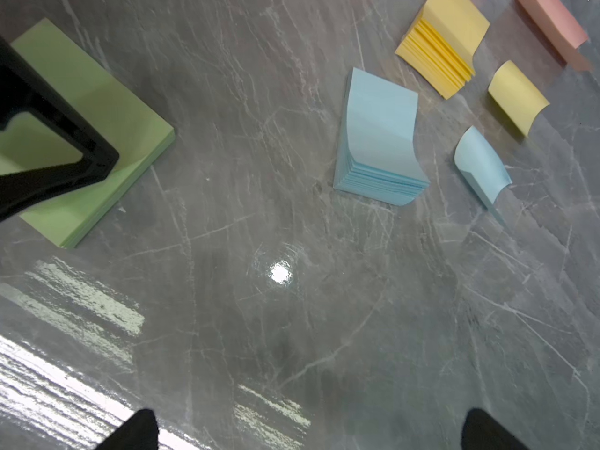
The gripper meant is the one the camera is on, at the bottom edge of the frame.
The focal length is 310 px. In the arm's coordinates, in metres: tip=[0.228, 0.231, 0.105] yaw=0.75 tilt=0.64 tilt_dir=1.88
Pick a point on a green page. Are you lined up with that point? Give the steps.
Green page: at (87, 97)
Spot straight below the gripper: (263, 355)
Error right in the image ≈ -0.096 m
Error up in the image ≈ 0.126 m
Image right, in the arm's axes = (cos(yaw), sin(yaw)) = (cos(0.75), sin(0.75)) = (0.732, 0.682)
Image up, in the arm's axes = (-sin(yaw), cos(yaw)) = (-0.682, 0.732)
Move = error right · image right + error up · image up = -0.096 · (0.732, 0.682) + 0.126 · (-0.682, 0.732) = (-0.156, 0.027) m
Goal = tip + move = (0.228, 0.231) + (-0.156, 0.027) = (0.072, 0.258) m
Distance to move = √((-0.156)² + 0.027²) = 0.158 m
Lined up (within 0.02 m)? 0.158 ≥ 0.02, so no
